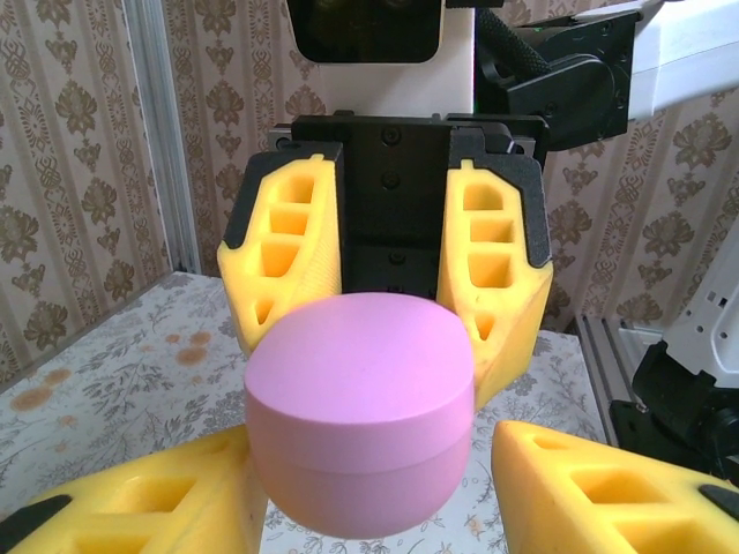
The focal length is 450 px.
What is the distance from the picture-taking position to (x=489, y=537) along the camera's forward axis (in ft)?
1.317

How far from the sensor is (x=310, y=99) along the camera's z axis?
0.700 metres

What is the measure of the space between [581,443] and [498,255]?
0.154ft

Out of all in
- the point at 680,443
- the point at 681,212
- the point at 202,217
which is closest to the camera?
the point at 680,443

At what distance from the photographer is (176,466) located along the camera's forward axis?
0.234ft

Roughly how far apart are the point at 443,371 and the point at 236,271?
6.0cm

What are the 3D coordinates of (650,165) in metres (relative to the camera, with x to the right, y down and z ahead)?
(0.386, -0.156, 0.621)

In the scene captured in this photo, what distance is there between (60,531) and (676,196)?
75.4 cm

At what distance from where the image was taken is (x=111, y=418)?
507 mm

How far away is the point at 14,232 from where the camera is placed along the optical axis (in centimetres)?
56.4

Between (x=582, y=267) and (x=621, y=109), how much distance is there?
52.6 cm

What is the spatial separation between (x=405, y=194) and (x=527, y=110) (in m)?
0.091

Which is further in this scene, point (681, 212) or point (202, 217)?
point (202, 217)

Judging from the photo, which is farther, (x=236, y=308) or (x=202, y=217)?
(x=202, y=217)

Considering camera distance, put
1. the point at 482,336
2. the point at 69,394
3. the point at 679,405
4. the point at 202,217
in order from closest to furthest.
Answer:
the point at 482,336
the point at 679,405
the point at 69,394
the point at 202,217

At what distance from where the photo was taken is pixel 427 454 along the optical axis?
2.51 inches

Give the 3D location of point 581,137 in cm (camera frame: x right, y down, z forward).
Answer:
(10.6, -7.2, 22.8)

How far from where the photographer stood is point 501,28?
0.661ft

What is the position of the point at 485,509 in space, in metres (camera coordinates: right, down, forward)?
(0.107, 0.221, 0.426)

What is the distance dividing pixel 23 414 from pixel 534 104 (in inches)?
23.84

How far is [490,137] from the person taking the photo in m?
0.134

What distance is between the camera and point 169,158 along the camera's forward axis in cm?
78.5

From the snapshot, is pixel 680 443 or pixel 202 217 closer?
pixel 680 443
